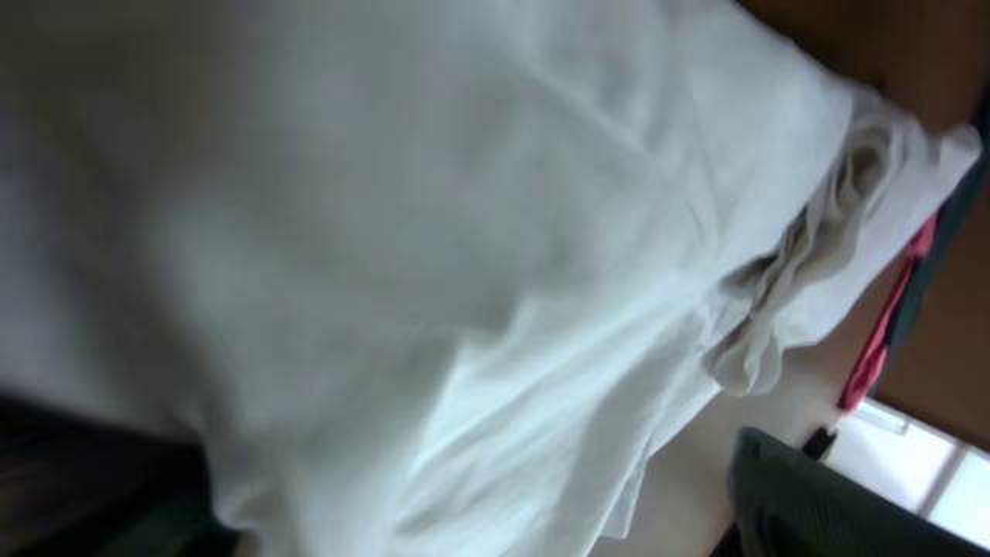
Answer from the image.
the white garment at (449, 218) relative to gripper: 0.9 cm to the left / 3.6 cm up / 3.3 cm forward
